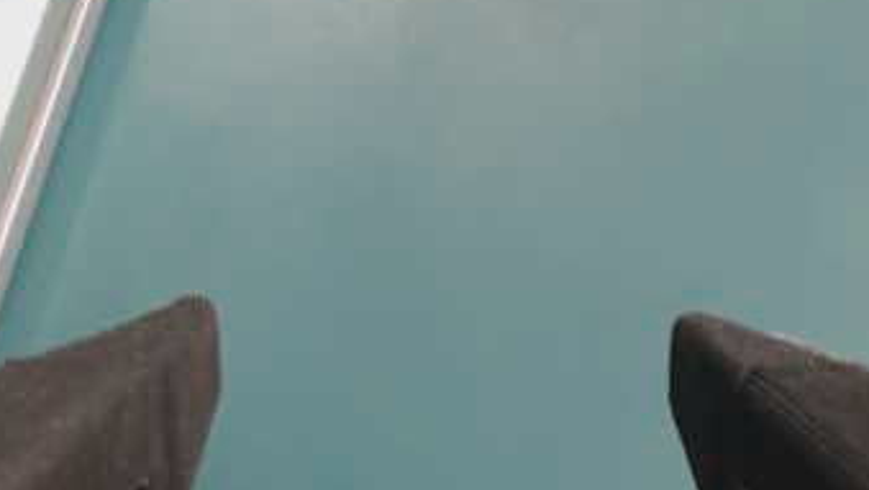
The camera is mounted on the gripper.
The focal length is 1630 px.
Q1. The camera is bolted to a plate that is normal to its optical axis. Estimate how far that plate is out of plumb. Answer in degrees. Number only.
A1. 62

